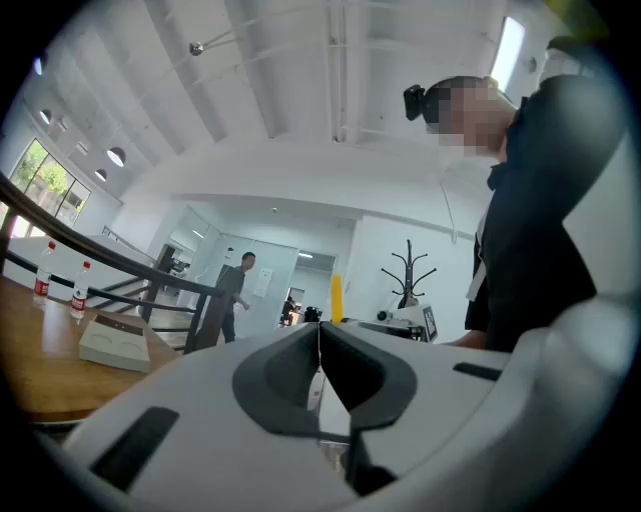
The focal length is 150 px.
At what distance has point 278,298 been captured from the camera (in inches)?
125.01

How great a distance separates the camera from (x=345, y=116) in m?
1.584

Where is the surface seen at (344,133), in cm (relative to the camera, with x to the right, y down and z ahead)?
(36.4, -169.5, 182.6)

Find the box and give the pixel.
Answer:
[115, 342]

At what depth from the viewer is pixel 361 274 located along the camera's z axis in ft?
4.218

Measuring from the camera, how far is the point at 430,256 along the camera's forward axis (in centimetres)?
128.6

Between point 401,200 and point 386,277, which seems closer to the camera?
point 386,277

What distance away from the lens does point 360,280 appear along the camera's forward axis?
126.8cm

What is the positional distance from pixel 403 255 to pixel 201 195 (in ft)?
9.195

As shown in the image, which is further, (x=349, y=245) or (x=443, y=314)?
(x=349, y=245)

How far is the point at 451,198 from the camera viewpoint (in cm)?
149.9

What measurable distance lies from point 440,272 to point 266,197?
2.028m

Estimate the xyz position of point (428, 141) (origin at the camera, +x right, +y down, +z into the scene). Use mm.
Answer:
(1655, -1665, 1676)

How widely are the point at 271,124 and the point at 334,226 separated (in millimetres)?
2512

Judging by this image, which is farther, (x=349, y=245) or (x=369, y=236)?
(x=349, y=245)

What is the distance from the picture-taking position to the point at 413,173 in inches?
65.37

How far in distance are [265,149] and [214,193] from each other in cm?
106.0

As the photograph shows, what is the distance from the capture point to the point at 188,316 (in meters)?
2.748
